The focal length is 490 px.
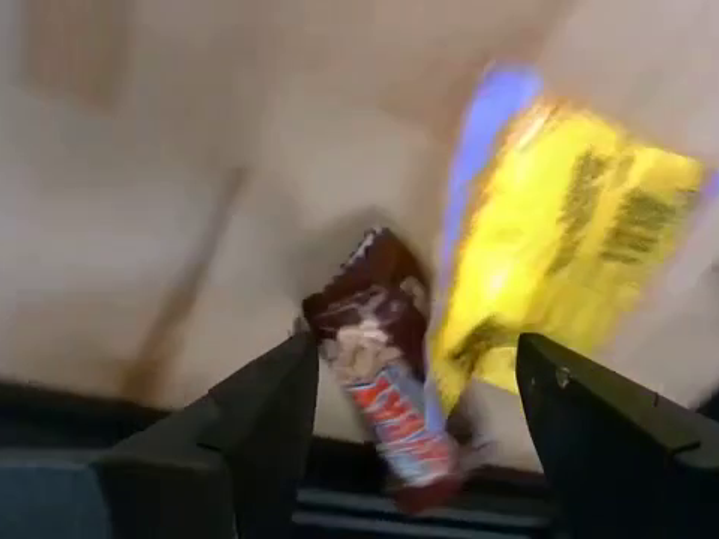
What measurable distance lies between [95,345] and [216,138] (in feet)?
0.221

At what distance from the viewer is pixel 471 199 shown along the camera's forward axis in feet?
0.338

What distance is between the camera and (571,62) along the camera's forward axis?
3.89 inches

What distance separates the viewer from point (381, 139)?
0.104 metres

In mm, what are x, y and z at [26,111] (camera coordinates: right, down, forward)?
(-62, -29, 92)

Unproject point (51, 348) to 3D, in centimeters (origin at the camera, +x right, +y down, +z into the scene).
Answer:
(-7.9, 2.0, 12.7)

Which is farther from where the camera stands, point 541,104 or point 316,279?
point 316,279

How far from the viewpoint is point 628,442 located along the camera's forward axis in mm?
66

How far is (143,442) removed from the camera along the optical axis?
61mm

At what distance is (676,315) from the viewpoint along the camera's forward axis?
151 millimetres

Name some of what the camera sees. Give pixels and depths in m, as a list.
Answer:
- yellow packet (565, 238): 0.100 m
- red-brown bar (384, 373): 0.119 m

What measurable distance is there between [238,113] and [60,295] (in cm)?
6.4

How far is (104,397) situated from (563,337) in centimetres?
12.5

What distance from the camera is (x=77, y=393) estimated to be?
0.137m

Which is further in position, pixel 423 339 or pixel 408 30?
pixel 423 339

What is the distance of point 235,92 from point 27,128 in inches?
1.57

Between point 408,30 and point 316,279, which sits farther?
point 316,279

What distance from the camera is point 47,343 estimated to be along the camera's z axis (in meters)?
0.126
